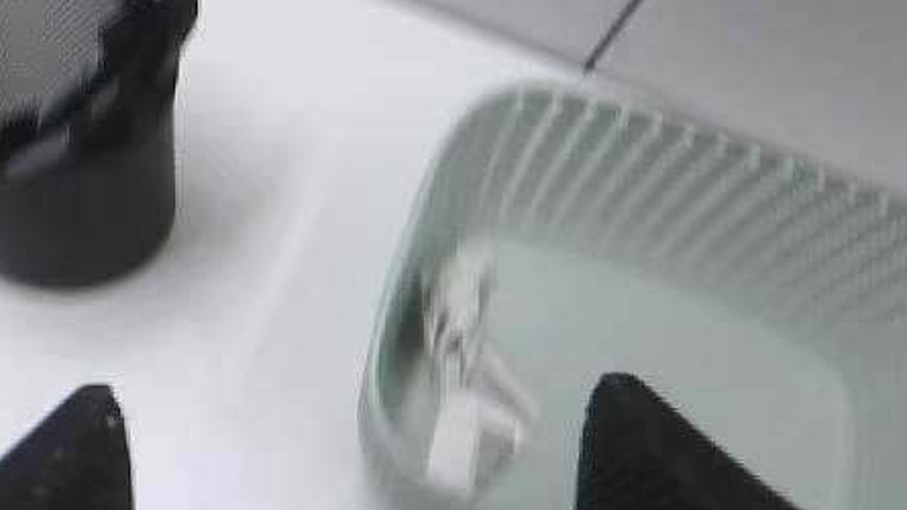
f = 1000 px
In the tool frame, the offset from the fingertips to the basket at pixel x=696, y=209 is 12.2 cm right, 6.0 cm down and 22.7 cm forward.
